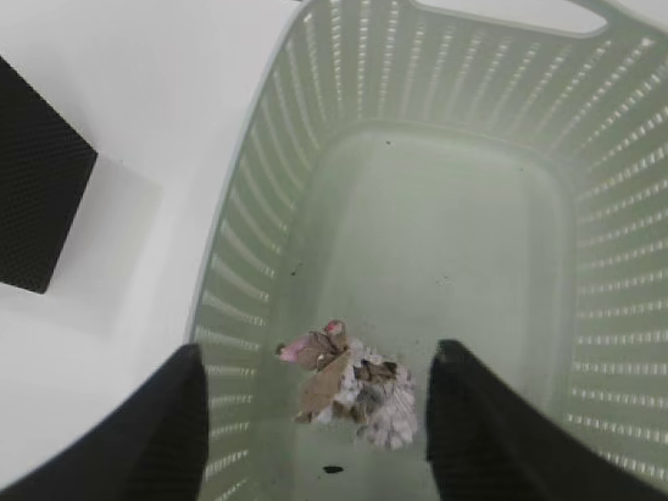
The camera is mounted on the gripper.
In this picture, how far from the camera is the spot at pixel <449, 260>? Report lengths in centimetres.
About 27.3 cm
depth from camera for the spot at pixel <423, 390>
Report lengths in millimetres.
About 261 mm
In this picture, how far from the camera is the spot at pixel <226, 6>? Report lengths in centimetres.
About 29.9 cm
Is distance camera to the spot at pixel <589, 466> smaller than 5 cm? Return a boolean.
False
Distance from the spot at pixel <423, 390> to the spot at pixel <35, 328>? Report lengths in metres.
About 0.173 m
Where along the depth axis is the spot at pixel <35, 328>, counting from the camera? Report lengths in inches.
About 10.5 in
